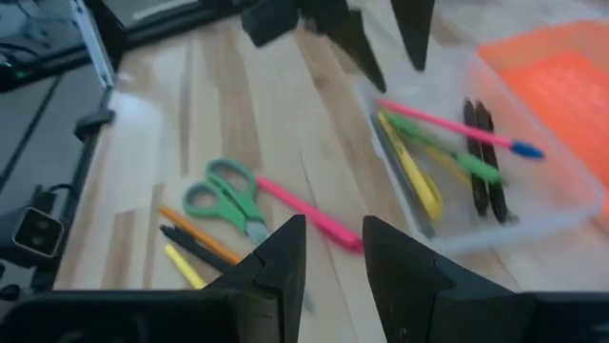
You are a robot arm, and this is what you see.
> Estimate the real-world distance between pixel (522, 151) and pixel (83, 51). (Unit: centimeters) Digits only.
74.3
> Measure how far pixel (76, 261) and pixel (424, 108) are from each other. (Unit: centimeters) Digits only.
40.4
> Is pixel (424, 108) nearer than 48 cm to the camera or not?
Yes.
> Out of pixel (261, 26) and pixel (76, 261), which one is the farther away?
pixel (76, 261)
